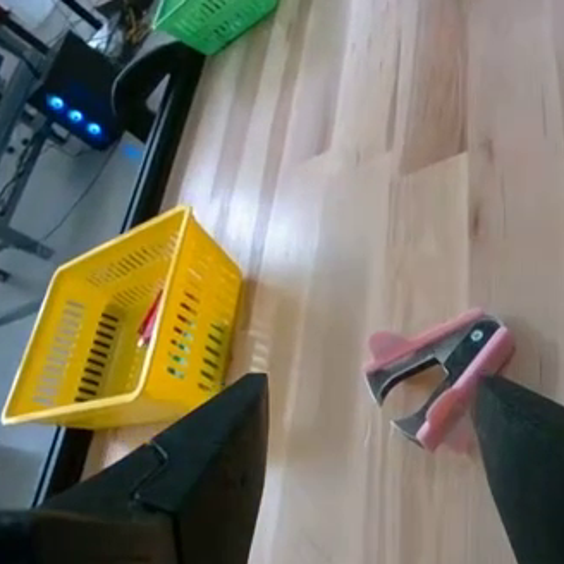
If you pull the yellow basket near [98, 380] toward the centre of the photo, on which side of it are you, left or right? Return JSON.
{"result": "right"}
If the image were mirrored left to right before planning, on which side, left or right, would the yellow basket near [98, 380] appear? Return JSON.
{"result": "right"}
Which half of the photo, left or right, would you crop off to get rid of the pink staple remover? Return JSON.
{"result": "right"}
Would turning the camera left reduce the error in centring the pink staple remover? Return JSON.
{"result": "no"}
